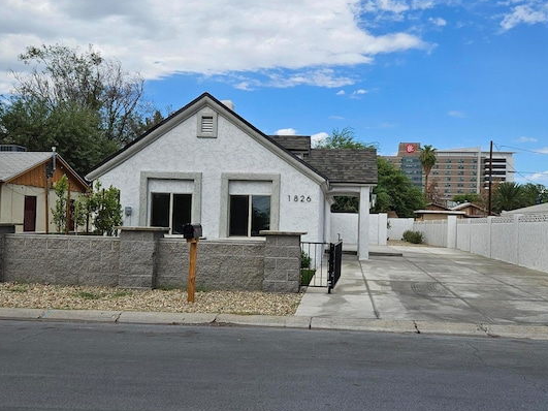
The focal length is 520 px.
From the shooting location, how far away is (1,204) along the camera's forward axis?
24.5 metres

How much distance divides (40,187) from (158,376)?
80.4ft

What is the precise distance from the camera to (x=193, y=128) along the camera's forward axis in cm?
1805

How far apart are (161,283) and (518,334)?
7647mm

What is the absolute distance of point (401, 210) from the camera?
5995 cm

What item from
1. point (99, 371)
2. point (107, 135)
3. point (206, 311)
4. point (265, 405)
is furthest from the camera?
point (107, 135)

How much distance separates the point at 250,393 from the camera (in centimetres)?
539

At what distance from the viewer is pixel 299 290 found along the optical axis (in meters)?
12.0

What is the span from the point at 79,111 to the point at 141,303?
32.0 m

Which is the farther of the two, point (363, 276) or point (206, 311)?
point (363, 276)

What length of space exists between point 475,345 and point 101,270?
8.46 m

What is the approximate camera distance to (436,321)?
9.44 metres

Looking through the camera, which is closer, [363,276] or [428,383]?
[428,383]

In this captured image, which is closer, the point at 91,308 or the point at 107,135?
the point at 91,308

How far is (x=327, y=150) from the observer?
23.3 m

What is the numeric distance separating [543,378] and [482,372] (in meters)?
0.69

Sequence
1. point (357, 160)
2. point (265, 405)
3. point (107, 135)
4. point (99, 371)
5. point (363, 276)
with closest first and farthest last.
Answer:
point (265, 405) < point (99, 371) < point (363, 276) < point (357, 160) < point (107, 135)

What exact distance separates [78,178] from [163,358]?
2623 centimetres

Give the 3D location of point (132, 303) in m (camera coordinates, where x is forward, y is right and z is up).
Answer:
(10.71, -2.88, -1.99)

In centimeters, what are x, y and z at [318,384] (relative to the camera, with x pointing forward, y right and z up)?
(573, 49, -199)

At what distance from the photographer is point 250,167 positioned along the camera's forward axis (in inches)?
702

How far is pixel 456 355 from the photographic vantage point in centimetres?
721

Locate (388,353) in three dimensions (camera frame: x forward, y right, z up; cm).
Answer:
(726, 162, -209)
